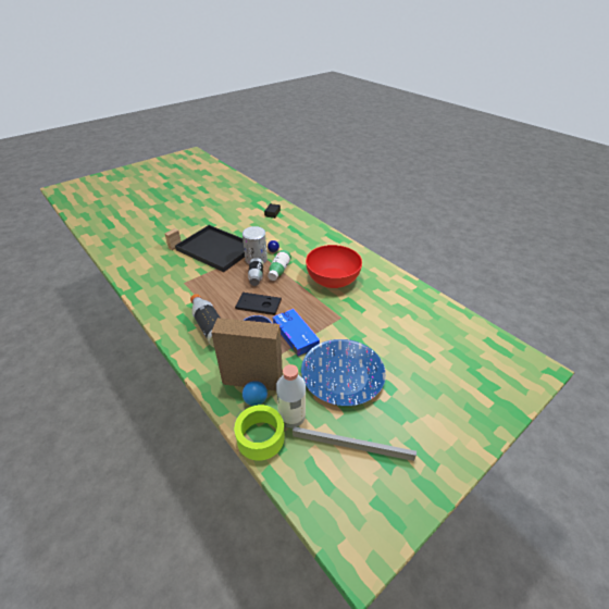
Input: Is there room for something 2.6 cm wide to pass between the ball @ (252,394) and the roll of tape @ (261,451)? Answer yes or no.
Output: No
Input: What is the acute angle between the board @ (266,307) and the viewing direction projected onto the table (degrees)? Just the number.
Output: 78
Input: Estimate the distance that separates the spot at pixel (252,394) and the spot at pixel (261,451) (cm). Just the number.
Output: 13.2
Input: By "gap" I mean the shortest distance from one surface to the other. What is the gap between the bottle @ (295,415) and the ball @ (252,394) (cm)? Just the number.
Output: 3.6
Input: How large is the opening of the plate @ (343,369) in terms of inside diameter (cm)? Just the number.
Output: 20.3
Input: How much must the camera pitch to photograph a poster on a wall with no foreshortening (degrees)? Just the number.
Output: 42
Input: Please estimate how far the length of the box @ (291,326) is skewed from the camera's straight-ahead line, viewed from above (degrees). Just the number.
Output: 31
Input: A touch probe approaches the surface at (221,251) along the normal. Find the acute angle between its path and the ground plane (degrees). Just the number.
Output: 90
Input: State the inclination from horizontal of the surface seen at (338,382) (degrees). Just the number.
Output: 0
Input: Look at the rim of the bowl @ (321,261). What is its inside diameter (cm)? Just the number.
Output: 16.9
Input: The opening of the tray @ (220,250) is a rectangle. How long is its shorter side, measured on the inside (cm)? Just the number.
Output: 15.9
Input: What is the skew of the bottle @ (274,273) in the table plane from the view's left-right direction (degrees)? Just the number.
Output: 73
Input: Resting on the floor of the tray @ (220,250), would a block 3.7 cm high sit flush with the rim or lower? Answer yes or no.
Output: No
